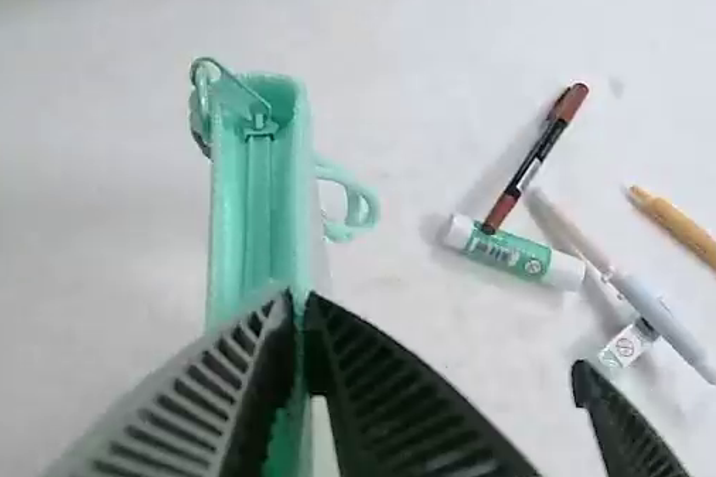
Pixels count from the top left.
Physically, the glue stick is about 8.6 centimetres in length.
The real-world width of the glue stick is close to 2.1 centimetres.
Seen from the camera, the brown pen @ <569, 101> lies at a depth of 44.8 centimetres.
